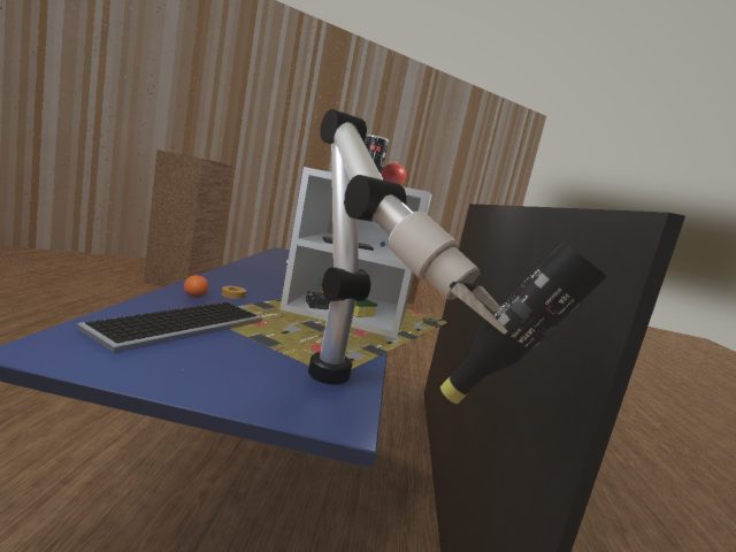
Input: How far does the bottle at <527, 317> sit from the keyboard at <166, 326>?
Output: 71.3 centimeters
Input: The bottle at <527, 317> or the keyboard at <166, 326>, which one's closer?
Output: The bottle
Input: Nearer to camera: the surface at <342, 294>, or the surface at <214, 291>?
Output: The surface at <342, 294>
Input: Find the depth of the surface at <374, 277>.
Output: 143.2 centimeters
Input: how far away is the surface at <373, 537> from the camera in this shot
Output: 124.5 centimeters
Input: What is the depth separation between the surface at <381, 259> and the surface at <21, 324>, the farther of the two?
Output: 100.1 centimeters
